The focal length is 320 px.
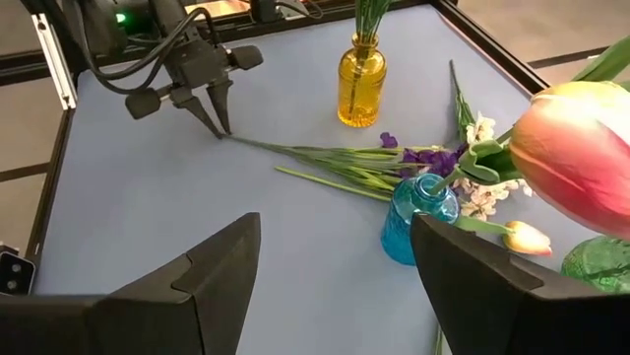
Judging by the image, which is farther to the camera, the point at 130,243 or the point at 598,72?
the point at 130,243

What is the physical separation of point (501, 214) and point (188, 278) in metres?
0.41

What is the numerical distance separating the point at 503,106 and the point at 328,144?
0.933 ft

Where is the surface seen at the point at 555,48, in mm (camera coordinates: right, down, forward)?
(1566, -818, 2051)

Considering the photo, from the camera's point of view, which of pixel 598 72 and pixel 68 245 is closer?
pixel 598 72

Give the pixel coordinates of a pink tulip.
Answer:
[577, 157]

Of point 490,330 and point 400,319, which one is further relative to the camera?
point 400,319

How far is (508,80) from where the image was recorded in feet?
1.75

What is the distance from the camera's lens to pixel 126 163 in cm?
45.6

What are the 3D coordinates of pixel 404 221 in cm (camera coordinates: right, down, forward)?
(8.4, 4.3, 29.9)

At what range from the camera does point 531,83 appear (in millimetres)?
514

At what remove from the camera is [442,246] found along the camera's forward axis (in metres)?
0.08

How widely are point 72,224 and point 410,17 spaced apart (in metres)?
0.70

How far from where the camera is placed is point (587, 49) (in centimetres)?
203.0

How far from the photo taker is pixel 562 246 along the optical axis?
1.171 feet

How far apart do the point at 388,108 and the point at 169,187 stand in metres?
0.34

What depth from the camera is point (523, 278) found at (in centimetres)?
6.2

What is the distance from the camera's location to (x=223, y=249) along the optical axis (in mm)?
77
